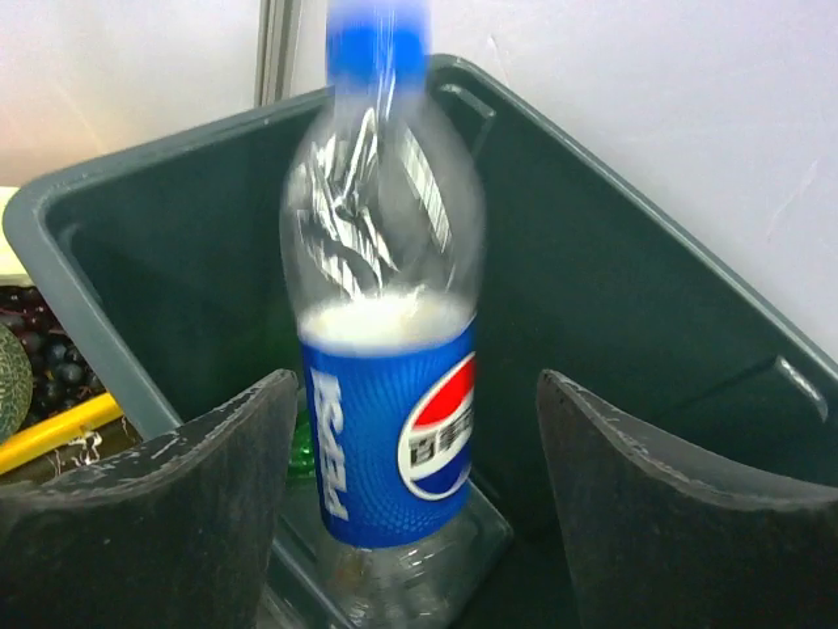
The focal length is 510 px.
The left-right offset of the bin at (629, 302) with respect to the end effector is 5 inches to the right.
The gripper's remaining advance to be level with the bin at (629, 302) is 5 inches.
